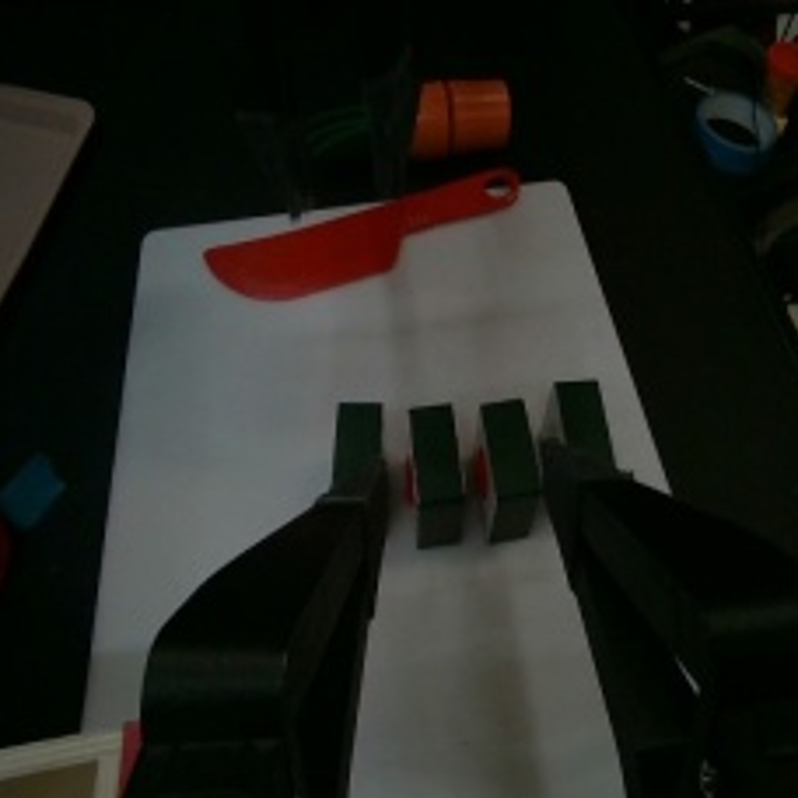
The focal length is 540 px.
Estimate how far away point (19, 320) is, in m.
0.28
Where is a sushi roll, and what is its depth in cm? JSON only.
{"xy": [509, 460], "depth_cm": 21.8}
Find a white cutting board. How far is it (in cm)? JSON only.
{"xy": [243, 393], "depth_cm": 26.9}
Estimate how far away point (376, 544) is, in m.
0.13
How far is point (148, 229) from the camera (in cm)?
31.5
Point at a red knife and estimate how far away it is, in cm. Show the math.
Pixel: (348, 253)
Edge pixels: (221, 283), (514, 199)
Span in the image = √((514 − 221)² + (283 − 199)²) = 305 px
True span ≈ 17.5 cm
Distance = focal length × true span ÷ span in the image = 540 × 17.5 ÷ 305 = 31.0 cm
